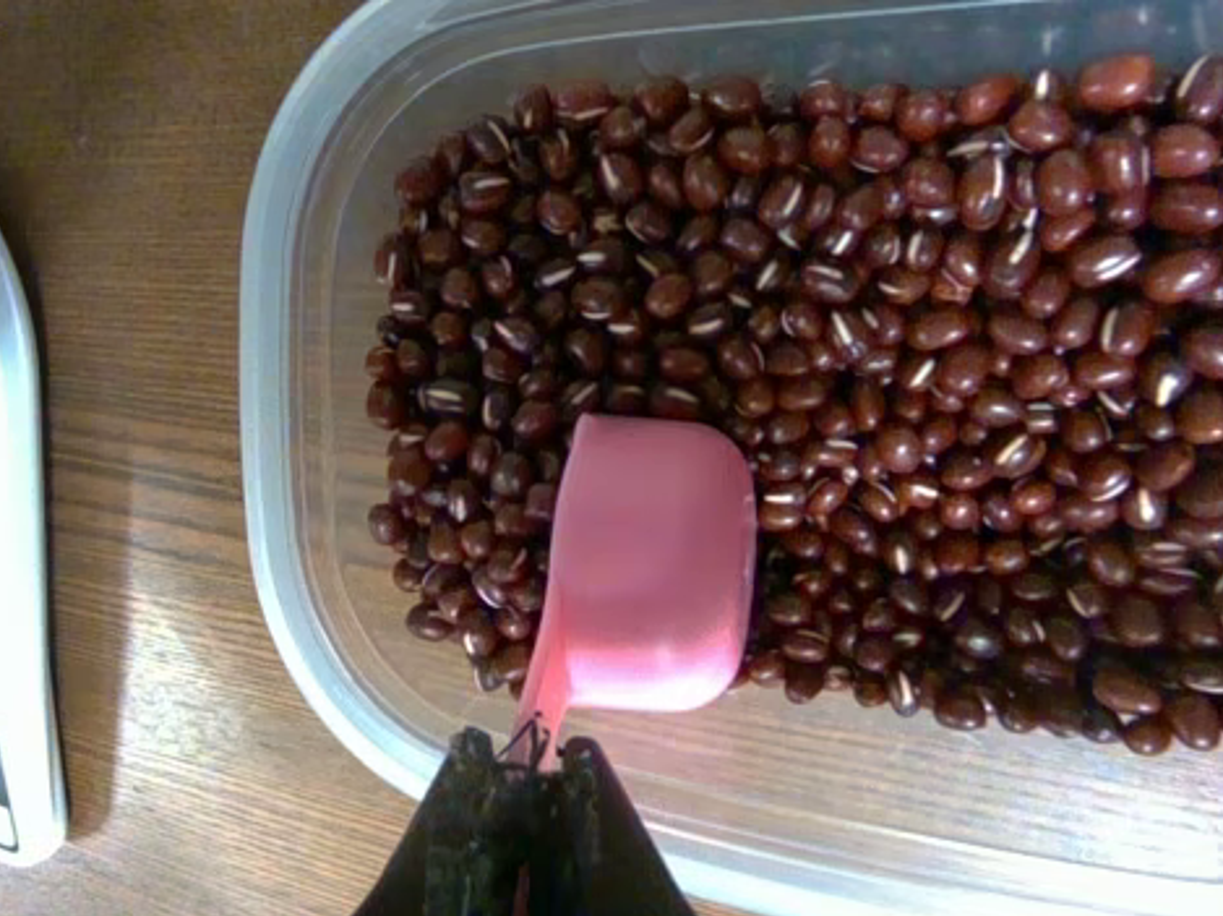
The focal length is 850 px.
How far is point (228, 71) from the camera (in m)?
0.206
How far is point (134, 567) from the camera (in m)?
0.239
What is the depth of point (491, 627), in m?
0.141
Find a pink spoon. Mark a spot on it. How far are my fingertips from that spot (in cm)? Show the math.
Where the fingertips would meet: pixel (541, 779), depth ≈ 9.5 cm
Pink spoon: pixel (650, 538), depth ≈ 11.5 cm
Forward = object depth − fingertip depth = 11.5 − 9.5 = 2.0 cm
Right of the fingertips ≈ 1.5 cm
Down from the fingertips ≈ -2.5 cm
Distance = √(forward² + right² + down²) = √(2.0² + 1.5² + (-2.5)²) = 3.5 cm
